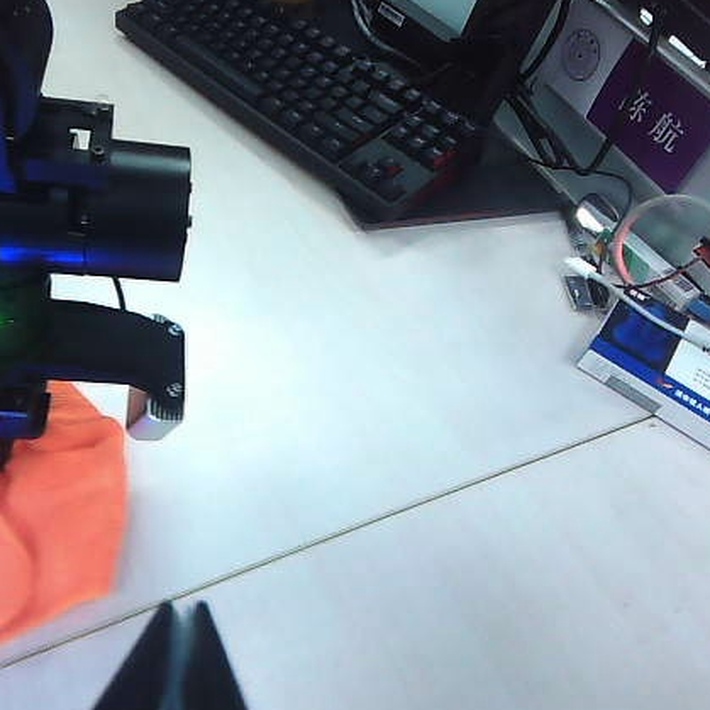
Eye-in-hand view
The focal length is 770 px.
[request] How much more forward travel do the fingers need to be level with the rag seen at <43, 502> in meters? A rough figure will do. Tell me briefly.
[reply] Around 0.23 meters forward.
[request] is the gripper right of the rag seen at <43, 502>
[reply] Yep.
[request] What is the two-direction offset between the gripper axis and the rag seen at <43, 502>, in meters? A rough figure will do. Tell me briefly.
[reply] Move the gripper 0.11 meters left and 0.22 meters down.
